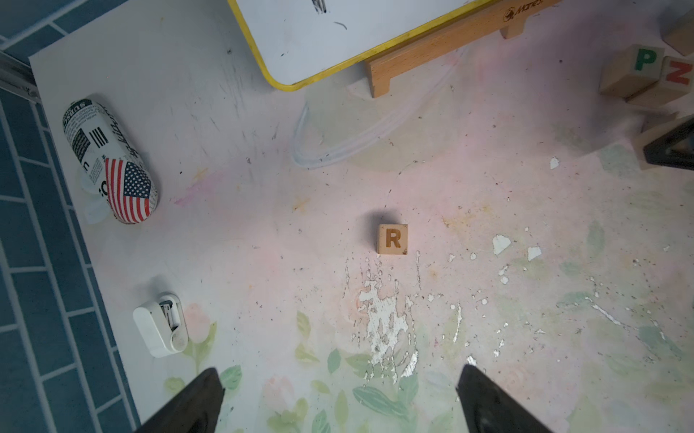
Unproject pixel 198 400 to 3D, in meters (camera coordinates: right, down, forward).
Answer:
(-0.045, 0.050, 0.078)

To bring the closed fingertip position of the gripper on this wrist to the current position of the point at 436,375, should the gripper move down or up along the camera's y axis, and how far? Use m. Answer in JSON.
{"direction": "down", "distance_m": 0.100}

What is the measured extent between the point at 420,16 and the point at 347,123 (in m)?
0.112

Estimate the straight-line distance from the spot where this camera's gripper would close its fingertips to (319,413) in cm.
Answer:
24.1

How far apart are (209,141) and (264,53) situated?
141 millimetres

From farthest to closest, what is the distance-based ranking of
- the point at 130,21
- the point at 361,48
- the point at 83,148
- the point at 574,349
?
the point at 130,21 → the point at 83,148 → the point at 574,349 → the point at 361,48

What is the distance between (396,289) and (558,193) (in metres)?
0.199

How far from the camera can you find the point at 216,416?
8.8 centimetres

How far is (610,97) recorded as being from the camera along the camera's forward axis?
258mm

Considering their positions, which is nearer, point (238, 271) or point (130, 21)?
point (238, 271)

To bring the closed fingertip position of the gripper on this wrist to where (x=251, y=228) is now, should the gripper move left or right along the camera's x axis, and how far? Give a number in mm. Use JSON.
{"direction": "left", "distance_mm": 108}

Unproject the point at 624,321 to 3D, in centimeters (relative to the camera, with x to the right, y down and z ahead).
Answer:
(29.9, 8.7, 25.3)

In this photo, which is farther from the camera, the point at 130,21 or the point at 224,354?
the point at 130,21

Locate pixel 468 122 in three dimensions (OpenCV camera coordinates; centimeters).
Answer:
(14.5, -11.5, 27.3)

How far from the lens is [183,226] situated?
308 millimetres

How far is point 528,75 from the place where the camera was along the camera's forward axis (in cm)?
26.7

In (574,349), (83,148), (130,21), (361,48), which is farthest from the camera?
(130,21)

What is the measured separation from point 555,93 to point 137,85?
1.650 feet

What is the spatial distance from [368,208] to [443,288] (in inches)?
4.69

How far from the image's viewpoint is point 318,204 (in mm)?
290

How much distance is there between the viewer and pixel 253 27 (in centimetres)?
19.6

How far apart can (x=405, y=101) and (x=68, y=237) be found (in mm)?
494

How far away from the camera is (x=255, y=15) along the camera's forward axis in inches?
7.50

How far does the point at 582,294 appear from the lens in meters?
0.258

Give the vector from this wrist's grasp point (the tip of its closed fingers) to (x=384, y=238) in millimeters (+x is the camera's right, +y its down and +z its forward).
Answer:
(47, -43, 157)

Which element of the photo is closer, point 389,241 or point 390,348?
point 389,241

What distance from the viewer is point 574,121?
26.2 cm
